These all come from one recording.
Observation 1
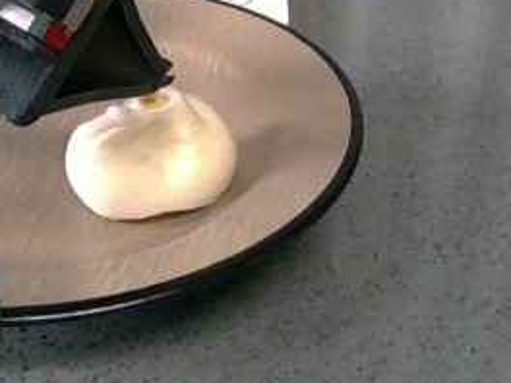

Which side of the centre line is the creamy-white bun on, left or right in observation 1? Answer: left
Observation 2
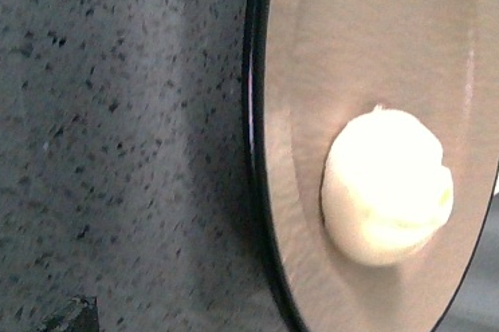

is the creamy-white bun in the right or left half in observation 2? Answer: right
